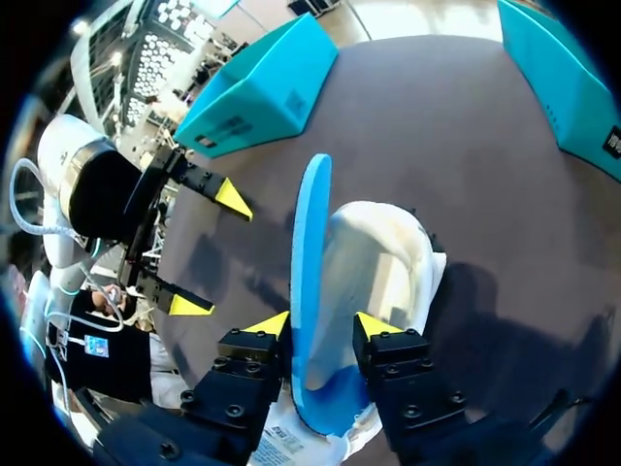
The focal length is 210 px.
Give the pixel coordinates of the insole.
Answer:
(309,244)

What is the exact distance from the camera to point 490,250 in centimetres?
14.9

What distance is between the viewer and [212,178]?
14.6cm

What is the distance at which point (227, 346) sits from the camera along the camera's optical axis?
0.069 m

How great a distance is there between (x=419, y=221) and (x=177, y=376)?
1.071 meters

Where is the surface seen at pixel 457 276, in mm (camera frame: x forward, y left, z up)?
(163, -127, -36)

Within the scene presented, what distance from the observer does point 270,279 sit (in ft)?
0.902

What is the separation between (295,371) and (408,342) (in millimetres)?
57

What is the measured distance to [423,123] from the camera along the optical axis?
0.212 m

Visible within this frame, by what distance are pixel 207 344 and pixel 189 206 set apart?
0.389m

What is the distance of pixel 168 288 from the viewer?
12.9 cm

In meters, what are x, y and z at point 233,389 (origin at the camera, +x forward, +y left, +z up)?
(0.051, 0.031, -0.052)

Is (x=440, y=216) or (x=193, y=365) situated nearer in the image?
(x=440, y=216)

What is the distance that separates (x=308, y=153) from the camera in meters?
0.297

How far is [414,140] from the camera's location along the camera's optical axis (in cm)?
21.4

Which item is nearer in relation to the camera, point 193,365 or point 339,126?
point 339,126

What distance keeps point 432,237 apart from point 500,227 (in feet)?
0.254
